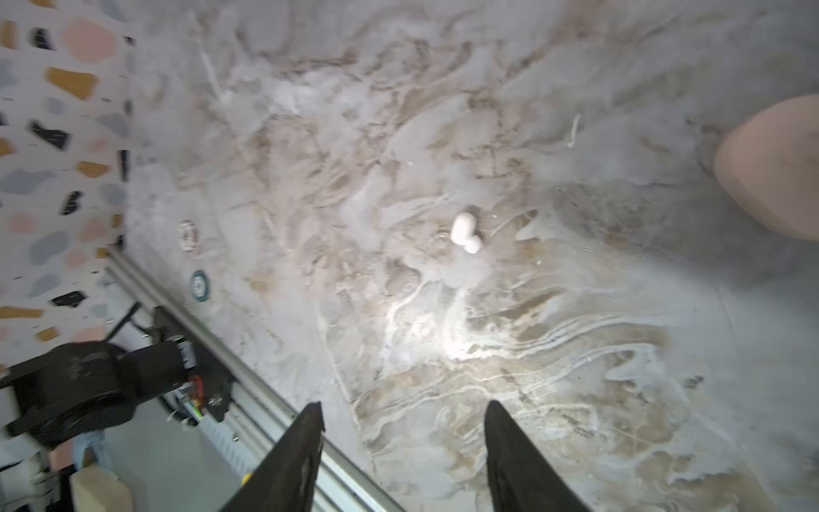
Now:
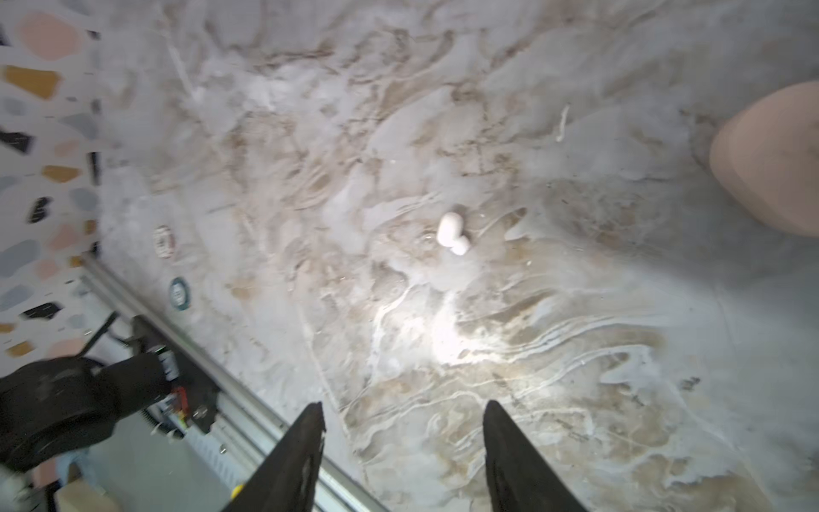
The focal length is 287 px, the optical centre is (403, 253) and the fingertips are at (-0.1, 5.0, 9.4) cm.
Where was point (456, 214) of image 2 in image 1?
[469, 214]
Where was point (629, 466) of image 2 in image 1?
[633, 462]
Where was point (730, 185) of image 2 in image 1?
[734, 191]
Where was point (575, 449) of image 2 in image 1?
[580, 445]
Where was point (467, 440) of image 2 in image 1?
[474, 433]
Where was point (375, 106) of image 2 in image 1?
[395, 112]
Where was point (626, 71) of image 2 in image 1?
[635, 83]
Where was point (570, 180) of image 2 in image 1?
[579, 184]
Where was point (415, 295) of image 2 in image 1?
[428, 292]
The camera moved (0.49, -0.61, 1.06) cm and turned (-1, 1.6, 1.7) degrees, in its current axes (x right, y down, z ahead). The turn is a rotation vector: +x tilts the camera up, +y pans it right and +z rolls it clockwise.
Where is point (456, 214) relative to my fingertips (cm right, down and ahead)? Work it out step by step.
Same point in image 1: (469, 214)
Lens distortion: small
With the camera's turn undone = (469, 214) rotated by (1, -1.6, -1.7) degrees = (460, 207)
Disparity in y = 207 - 214 = -7 px, too small to triangulate
Estimated depth ~ 18.8 cm
Right of the camera ~ 3.5 cm
Down from the camera ~ -2.4 cm
Offset = (right, down, depth) - fingertips = (3.5, -2.4, 18.8) - (-0.1, 5.0, 9.4) = (3.6, -7.4, 9.4) cm
Between the fingers? no
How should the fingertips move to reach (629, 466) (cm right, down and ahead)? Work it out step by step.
Same point in image 1: (633, 462)
Lens distortion: small
With the camera's turn undone = (633, 462) rotated by (1, -1.6, -1.7) degrees = (623, 444)
Disparity in y = 444 - 466 = -22 px
Pixels from centre = 444 - 253 = 191 px
Depth = (focal length * move down - pixels from centre * move ahead) / disparity = (287 * (-0.61) - 191 * 1.06) / (-22) = (-175.07 - 202.46) / (-22) = -377.53 / (-22) = 17.2 cm
Right of the camera ~ 13.7 cm
Down from the camera ~ 12.1 cm
Offset = (right, down, depth) - fingertips = (13.7, 12.1, 17.2) - (-0.1, 5.0, 9.4) = (13.8, 7.1, 7.8) cm
Between the fingers? no
